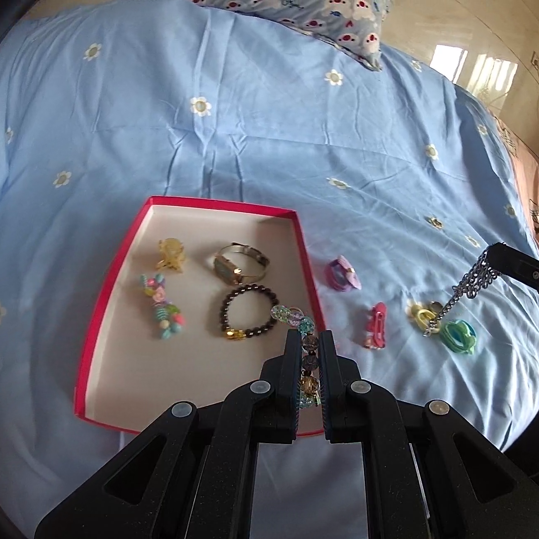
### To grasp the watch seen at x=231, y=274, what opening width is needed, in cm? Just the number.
5.9

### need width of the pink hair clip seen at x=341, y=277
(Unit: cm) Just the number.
3.5

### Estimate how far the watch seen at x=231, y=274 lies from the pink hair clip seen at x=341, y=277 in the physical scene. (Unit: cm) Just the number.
13.3

